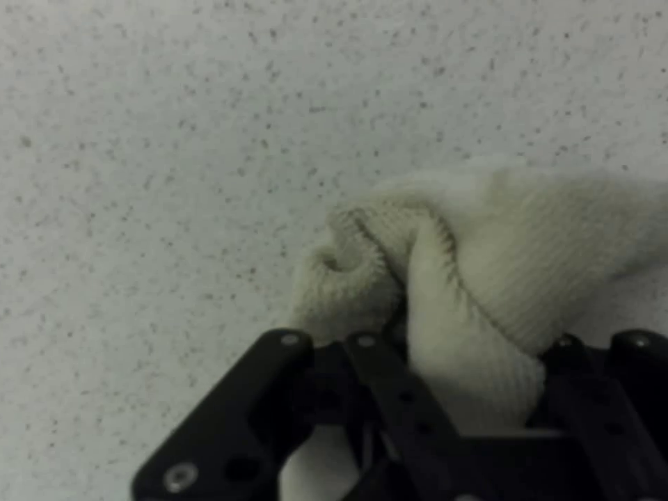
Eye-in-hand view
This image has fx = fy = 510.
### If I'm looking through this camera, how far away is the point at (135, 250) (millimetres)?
162 millimetres

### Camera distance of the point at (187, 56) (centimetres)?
14.8 centimetres

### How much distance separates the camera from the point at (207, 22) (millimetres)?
146 millimetres

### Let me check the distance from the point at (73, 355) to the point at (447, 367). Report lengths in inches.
4.9 inches

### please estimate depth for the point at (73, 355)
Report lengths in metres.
0.171 metres

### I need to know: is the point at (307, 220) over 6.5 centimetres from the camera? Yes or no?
yes

